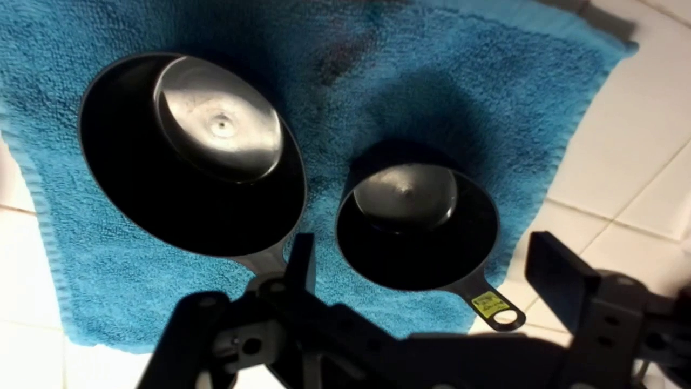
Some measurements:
[INFO] camera-to-larger pot seen at (183,184) distance: 20.4 centimetres
[INFO] direct distance the point at (443,119)–the point at (673,302): 12.4 centimetres
[INFO] d_depth(the smaller pot seen at (415,254), the point at (327,44)): 6.1 centimetres
[INFO] viewer distance to the point at (507,172): 22.4 centimetres
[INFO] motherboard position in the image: not in the image
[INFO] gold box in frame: N
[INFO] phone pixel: phone not visible
